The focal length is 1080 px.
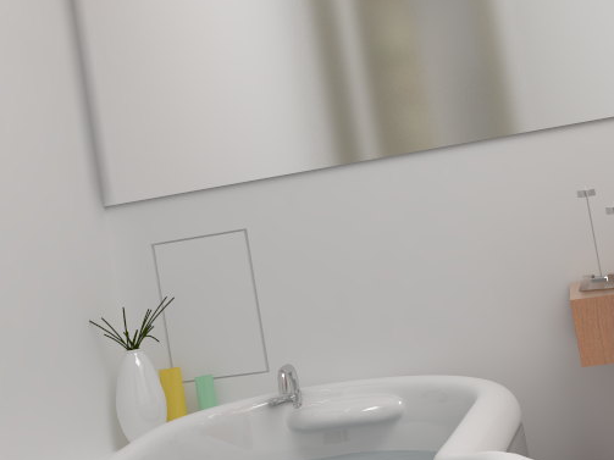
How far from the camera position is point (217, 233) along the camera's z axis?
2.55 metres

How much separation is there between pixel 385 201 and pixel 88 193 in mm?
690

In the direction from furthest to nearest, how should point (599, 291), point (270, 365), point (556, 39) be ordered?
point (270, 365), point (556, 39), point (599, 291)

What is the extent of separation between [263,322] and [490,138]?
2.18ft

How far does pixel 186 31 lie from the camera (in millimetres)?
2517

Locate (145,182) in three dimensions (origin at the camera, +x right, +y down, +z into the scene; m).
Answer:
(-0.38, -0.11, 2.55)

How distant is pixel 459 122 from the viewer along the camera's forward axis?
2381 mm

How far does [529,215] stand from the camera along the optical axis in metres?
2.36

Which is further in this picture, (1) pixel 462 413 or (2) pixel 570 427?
(2) pixel 570 427

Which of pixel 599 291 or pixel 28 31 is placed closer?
pixel 599 291

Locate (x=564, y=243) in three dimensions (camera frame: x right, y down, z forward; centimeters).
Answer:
(55, 3, 235)

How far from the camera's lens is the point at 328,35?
8.01 feet

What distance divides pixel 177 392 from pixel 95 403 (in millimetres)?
215

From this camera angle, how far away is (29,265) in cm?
219

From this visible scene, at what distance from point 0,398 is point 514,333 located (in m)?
1.09

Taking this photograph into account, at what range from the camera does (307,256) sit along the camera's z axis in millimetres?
2479

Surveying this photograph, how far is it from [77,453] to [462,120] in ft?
3.57

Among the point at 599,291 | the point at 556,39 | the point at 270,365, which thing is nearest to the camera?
the point at 599,291

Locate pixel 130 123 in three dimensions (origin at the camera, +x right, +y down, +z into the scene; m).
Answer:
(-0.42, -0.25, 2.56)

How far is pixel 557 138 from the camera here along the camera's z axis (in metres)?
2.34

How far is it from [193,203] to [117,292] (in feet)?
0.94

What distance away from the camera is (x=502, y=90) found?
2355mm

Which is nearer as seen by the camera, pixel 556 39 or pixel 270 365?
pixel 556 39
